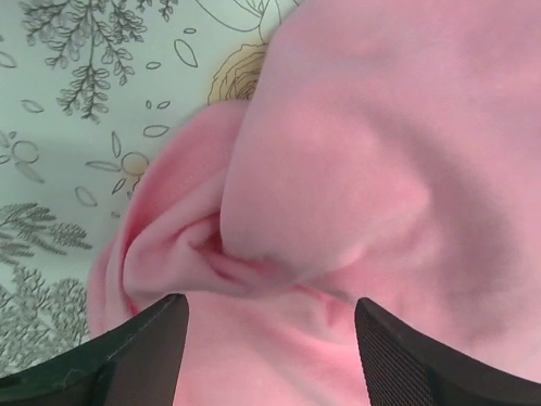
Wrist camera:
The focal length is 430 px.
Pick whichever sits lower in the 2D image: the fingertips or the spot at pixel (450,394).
In the 2D image, the spot at pixel (450,394) appears lower than the fingertips.

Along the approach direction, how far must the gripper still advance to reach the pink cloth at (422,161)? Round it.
That'd be 4 cm.

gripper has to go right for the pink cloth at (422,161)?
Yes

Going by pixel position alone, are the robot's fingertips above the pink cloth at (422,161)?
No.

